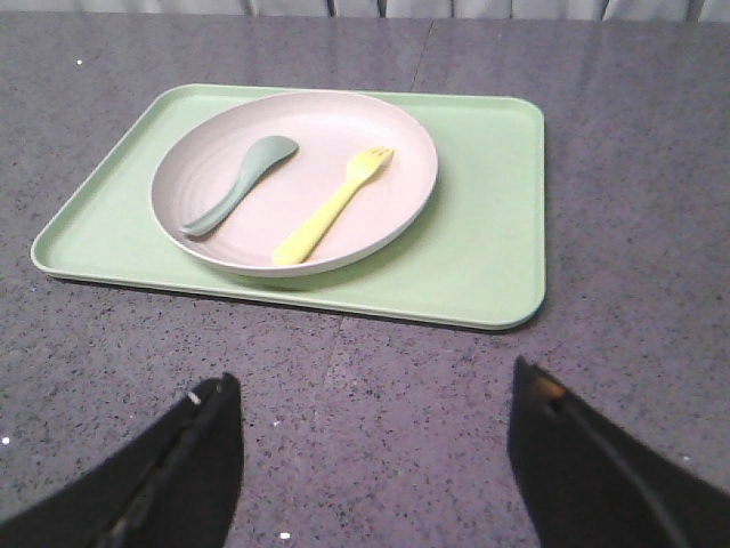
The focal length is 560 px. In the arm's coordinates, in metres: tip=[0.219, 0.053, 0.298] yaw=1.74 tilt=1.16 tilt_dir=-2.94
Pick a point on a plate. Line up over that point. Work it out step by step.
Plate: pixel (376, 207)
Where the gripper would land: below the image
Offset right in the image ~ -0.009 m
Offset up in the image ~ 0.285 m
Image right, in the arm's axes = (cos(yaw), sin(yaw)) = (cos(1.74), sin(1.74)) = (-0.168, 0.986)
Image up, in the arm's axes = (-sin(yaw), cos(yaw)) = (-0.986, -0.168)
Move = offset right * image right + offset up * image up = -0.009 * (-0.168, 0.986) + 0.285 * (-0.986, -0.168) = (-0.279, -0.057) m
Target = tip + move = (0.219, 0.053) + (-0.279, -0.057) = (-0.060, -0.004) m
Distance to move = sqrt((-0.279)**2 + (-0.057)**2) = 0.285 m
Lined up to begin with (within 0.02 m)? 0.285 >= 0.02, so no
